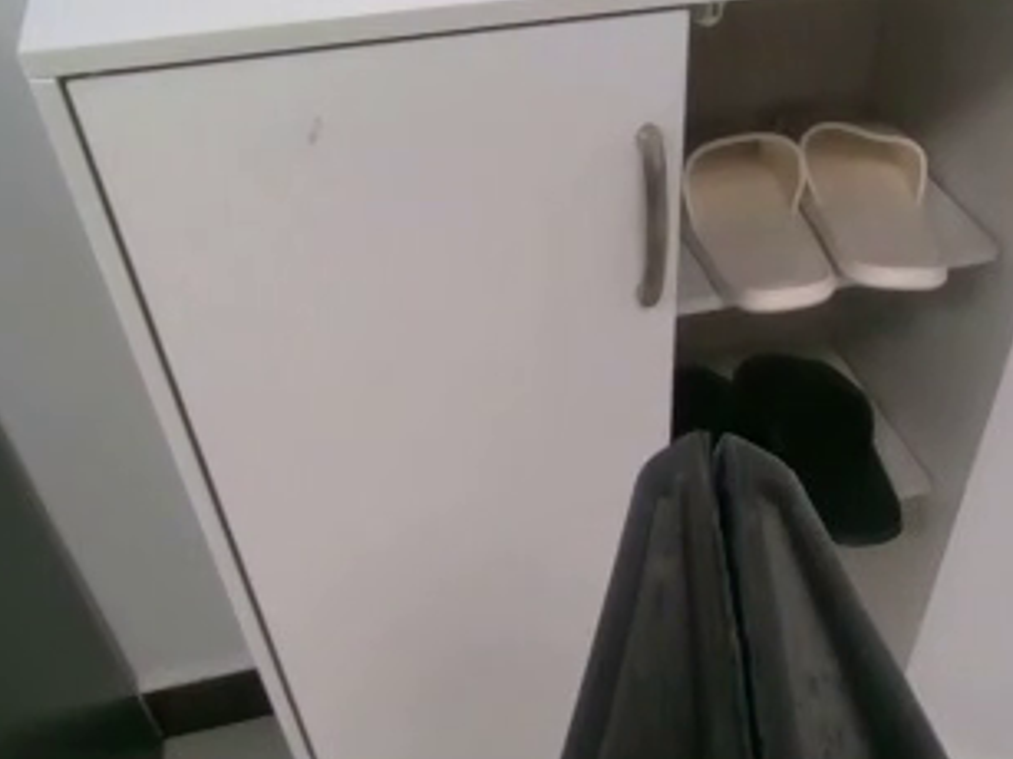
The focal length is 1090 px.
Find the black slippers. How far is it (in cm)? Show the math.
Pixel: (846, 437)
Endpoints: (700, 366), (896, 495)
Apparent size = √((896 - 700)² + (495 - 366)²) = 235 px
True size ≈ 18.3 cm
Depth = focal length × true size / apparent size = 1090 × 18.3 / 235 = 84.9 cm
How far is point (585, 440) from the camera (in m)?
0.566
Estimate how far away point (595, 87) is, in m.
0.429
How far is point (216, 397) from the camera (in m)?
0.478
